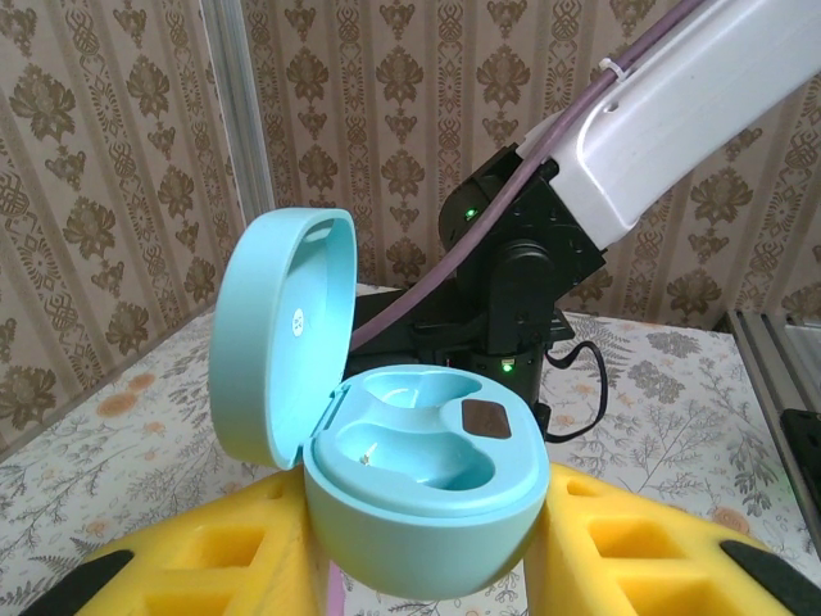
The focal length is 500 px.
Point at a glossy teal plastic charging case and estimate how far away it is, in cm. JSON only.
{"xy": [423, 458], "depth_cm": 8.3}
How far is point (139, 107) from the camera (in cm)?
61.3
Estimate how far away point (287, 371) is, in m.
0.09
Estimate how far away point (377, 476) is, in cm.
6.9
